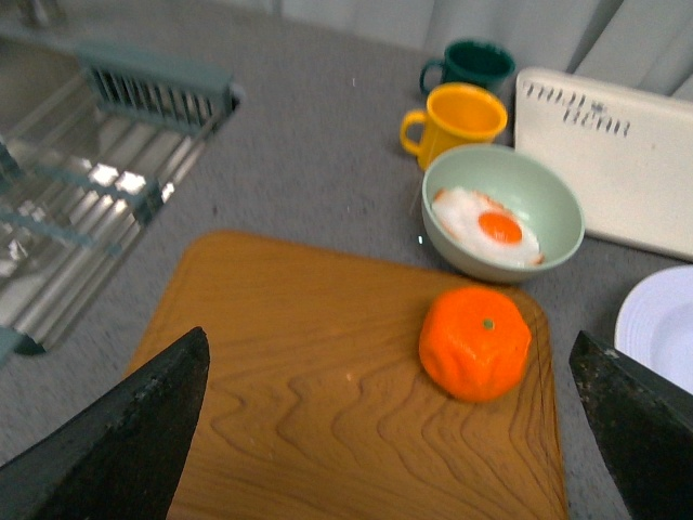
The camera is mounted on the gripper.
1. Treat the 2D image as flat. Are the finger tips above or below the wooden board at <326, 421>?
Above
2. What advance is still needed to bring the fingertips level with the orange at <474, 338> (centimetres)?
~12.7 centimetres
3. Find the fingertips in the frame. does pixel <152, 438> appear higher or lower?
Lower
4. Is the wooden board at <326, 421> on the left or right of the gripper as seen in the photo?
Left
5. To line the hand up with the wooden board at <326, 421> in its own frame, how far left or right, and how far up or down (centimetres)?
2.3 centimetres left, then 16.3 centimetres down
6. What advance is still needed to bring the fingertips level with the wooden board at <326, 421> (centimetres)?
~11.6 centimetres
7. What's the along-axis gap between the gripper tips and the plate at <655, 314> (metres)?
~0.193 metres
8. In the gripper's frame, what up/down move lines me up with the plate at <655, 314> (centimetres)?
13.4 centimetres down
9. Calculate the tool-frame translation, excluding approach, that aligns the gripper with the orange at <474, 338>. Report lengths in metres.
0.069 metres right, then 0.103 metres down
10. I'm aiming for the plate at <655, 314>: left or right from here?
Right
